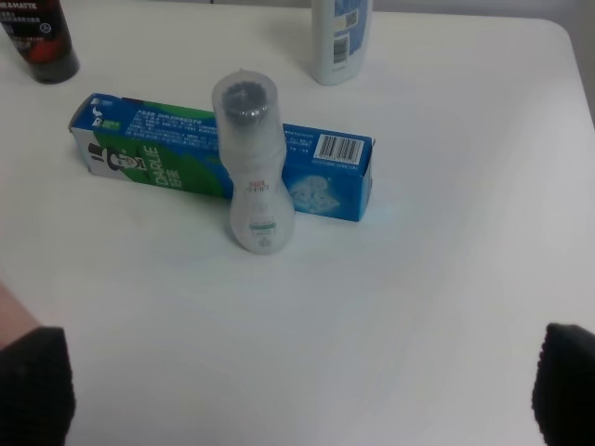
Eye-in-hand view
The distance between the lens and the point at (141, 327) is 41.1 centimeters.
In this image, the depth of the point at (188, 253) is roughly 45.1 centimeters.
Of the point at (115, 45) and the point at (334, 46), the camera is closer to the point at (334, 46).
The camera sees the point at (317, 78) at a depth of 59.1 centimeters.
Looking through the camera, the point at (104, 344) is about 40.3 centimeters away.
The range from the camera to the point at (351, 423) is 36.9 centimeters.
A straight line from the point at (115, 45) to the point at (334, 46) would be 25.3 centimeters long.
